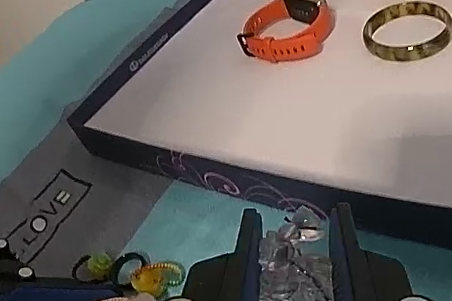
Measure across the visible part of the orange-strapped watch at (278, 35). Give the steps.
Actual size ≈ 6.8 cm
Endpoints: (246, 53), (329, 8)
Apparent size = sqrt((329 - 246)^2 + (53 - 8)^2) = 94 px
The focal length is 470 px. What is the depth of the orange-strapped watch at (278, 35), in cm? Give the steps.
Depth = focal length * actual size / apparent size = 470 * 6.8 / 94 = 34.0 cm
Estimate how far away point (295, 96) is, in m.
0.29
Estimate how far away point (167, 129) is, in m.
0.31
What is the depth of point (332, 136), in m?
0.26
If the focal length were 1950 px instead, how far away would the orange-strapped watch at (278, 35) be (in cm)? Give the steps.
Depth = focal length * actual size / apparent size = 1950 * 6.8 / 94 = 141.1 cm
